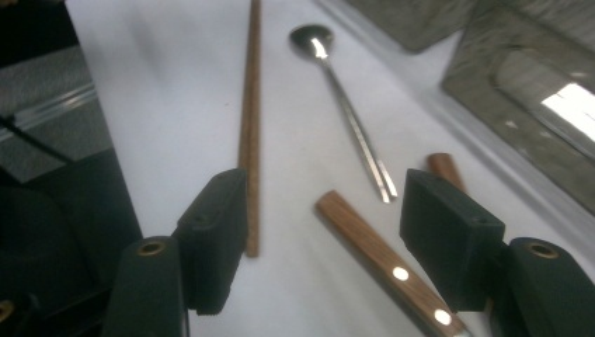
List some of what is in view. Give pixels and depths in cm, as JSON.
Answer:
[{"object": "chopstick", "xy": [250, 106], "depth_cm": 23.4}, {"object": "riveted handle", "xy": [382, 260], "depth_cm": 16.4}]

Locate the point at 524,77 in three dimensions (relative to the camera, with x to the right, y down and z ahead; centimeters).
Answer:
(12.9, -5.1, 17.2)

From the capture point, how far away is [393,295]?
16.7 centimetres

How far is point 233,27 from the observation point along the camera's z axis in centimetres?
28.4

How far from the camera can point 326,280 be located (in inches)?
6.80

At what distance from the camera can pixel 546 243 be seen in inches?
2.56

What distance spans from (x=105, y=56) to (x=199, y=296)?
11.33 inches

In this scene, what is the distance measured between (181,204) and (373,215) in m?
0.124

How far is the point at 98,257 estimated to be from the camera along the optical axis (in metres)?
0.214

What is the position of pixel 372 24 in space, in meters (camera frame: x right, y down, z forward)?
(0.067, -0.128, 0.270)

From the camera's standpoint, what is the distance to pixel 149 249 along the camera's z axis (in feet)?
0.220

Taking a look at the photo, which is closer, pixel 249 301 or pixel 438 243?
pixel 438 243

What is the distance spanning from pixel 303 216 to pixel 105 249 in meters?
0.147

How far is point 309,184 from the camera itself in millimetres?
202

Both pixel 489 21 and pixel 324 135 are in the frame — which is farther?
pixel 324 135

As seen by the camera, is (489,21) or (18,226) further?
(18,226)

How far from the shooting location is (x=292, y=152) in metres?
0.215

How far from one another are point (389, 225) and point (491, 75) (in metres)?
0.113
